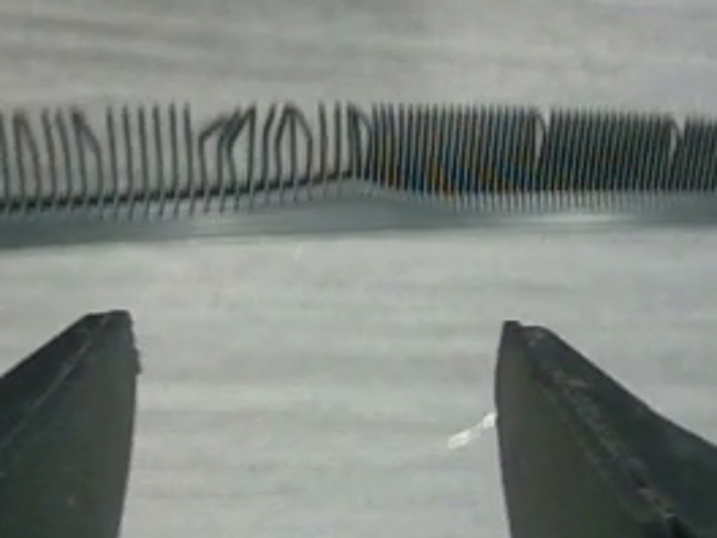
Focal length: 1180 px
Query: Measure the straight-line distance from the surface at column 465, row 490 to the surface at column 63, row 528.
Result: 0.16 m
Query: Measure the straight-line distance from the surface at column 582, row 327 to the surface at column 210, row 180.
Result: 0.08 m
Query: Measure the straight-line distance from the surface at column 539, row 411 to the surface at column 36, row 205.
Result: 0.12 m
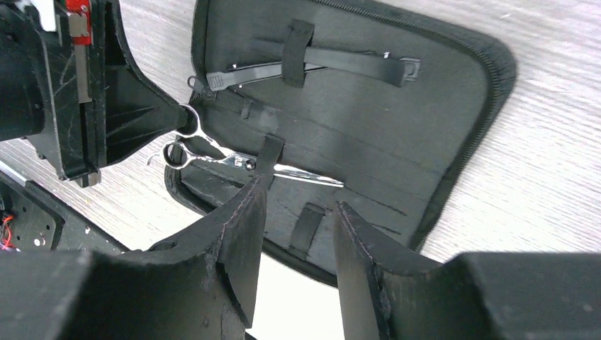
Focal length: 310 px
Query: Measure the straight-line distance from the surface at column 191, row 246 to the surface at column 27, row 145.
Result: 0.39 m
Query: Measure the straight-line distance from the surface at column 191, row 179 to the surface at column 526, row 19.
Result: 0.27 m
Query: Measure the straight-line distance from the surface at column 66, row 244 to the surface at column 523, row 200.
Result: 0.44 m
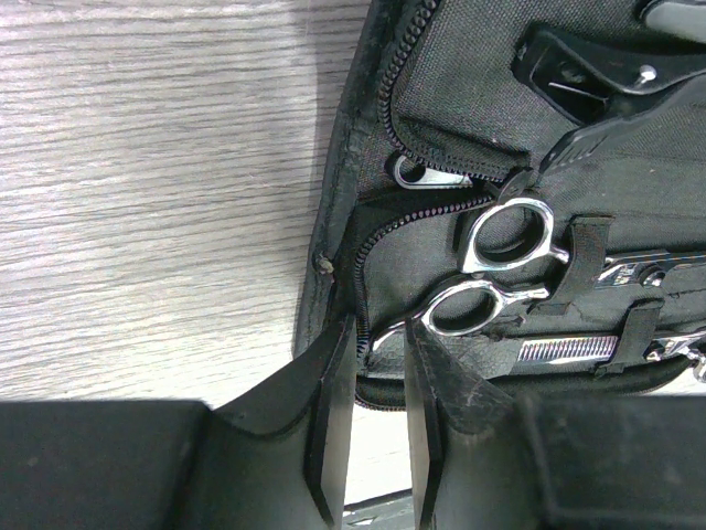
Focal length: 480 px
Query: Measure the straight-line distance from the surface at column 38, row 30 to the surface at column 271, row 252.
Result: 0.07 m
Query: Measure the straight-line distance from the surface at column 131, row 309 to the surface at column 309, row 446.
Result: 0.09 m
Query: Measure the straight-line distance from the surface at column 370, row 443 to the surface at column 506, row 173.
Result: 0.14 m
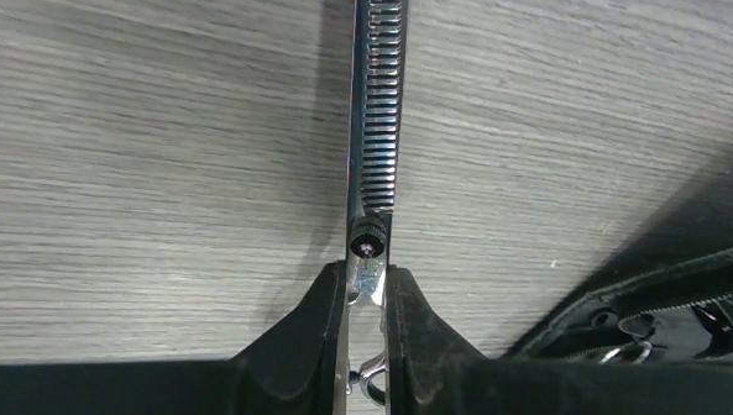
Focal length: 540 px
Query: Measure the straight-line distance from the surface at column 569, row 80 to the surface at column 524, row 324.
Result: 0.12 m
Query: Measure the straight-line distance from the surface at column 514, row 115 to the surface at column 292, row 74.
Result: 0.06 m
Query: Measure the straight-line distance from the surface at column 339, row 360 to the surface at column 33, row 96.
Result: 0.08 m
